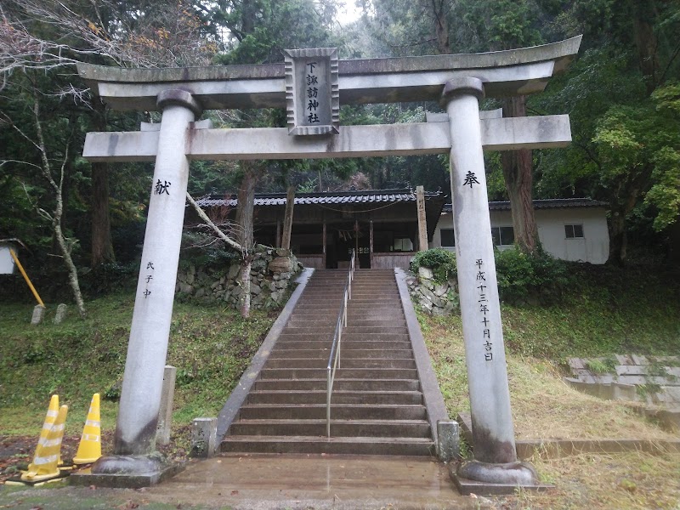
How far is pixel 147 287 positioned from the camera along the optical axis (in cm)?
562

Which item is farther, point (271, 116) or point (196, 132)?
point (271, 116)

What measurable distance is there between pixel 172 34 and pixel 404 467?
1233 cm

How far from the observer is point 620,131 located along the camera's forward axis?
11.0 m

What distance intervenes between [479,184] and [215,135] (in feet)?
12.7

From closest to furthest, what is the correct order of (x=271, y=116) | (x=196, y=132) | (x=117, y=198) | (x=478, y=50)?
(x=196, y=132), (x=271, y=116), (x=478, y=50), (x=117, y=198)

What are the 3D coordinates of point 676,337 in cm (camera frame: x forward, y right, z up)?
(1262, 1001, -247)

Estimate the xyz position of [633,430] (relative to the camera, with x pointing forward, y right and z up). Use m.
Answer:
(5.91, 4.10, -2.45)

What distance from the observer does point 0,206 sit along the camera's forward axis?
46.8 ft

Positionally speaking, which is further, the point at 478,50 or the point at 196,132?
the point at 478,50

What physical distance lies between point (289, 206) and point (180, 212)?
8.86 meters

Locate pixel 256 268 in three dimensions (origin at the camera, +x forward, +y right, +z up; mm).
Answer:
(13789, -2724, -429)

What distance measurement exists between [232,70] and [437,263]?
933 cm

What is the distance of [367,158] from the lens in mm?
14594

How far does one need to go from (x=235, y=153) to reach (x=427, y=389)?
5.21m

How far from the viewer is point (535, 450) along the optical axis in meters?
5.38

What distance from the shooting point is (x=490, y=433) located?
4.99 meters

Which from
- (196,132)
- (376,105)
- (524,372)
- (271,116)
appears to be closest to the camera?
(196,132)

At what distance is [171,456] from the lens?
596 centimetres

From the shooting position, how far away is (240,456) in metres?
6.20

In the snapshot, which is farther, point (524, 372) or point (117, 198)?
point (117, 198)

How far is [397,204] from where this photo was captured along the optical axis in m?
18.8

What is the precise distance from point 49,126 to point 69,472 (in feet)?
41.5
